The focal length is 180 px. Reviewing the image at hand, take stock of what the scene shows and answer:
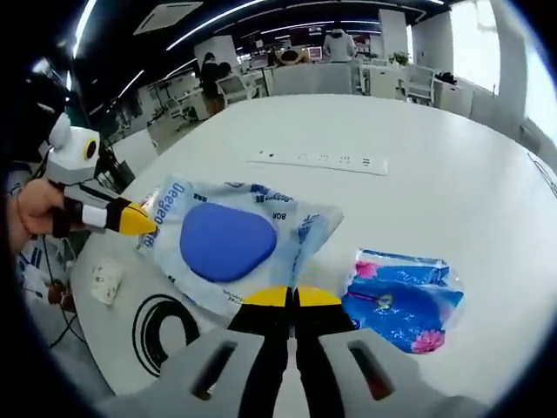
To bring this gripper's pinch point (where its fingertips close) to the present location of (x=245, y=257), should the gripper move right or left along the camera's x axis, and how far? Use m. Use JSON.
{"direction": "left", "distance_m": 0.045}

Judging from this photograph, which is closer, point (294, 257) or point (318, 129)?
point (294, 257)

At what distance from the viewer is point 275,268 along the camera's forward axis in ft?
0.44

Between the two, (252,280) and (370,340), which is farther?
(252,280)

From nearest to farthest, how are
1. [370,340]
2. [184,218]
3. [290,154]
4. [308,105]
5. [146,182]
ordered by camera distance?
[370,340]
[184,218]
[290,154]
[146,182]
[308,105]

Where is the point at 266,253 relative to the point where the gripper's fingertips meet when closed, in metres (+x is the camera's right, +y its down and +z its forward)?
(-0.028, -0.016, 0.013)

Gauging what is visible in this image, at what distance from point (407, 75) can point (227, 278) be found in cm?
319.5

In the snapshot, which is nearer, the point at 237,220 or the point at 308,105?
the point at 237,220

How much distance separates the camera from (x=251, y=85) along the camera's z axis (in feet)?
7.93

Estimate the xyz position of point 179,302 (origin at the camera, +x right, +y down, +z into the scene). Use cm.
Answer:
(-13.3, 12.2, 17.3)

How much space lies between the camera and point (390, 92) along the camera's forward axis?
208.6 centimetres

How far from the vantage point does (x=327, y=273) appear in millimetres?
191

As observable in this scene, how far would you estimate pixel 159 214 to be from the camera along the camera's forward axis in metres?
0.18

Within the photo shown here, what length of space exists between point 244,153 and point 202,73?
10.673 feet

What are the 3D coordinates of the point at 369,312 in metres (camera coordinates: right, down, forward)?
(0.079, 0.105, 0.141)

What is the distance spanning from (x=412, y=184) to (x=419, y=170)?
0.05 m

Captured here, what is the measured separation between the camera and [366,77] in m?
2.11

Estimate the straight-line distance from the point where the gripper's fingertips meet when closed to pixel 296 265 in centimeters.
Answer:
1.3

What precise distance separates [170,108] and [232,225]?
5.16 metres

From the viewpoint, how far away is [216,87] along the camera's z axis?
255.3cm

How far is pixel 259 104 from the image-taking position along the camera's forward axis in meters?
0.78

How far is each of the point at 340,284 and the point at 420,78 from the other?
314.3cm

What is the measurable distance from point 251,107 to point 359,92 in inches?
91.07

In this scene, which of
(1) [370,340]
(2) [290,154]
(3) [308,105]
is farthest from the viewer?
(3) [308,105]

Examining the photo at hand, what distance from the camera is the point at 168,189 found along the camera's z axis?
0.632 ft

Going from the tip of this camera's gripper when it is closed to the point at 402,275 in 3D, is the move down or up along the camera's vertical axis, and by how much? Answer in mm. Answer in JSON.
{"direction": "down", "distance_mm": 23}

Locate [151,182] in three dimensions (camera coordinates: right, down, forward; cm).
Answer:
(-40.1, -6.2, 43.2)
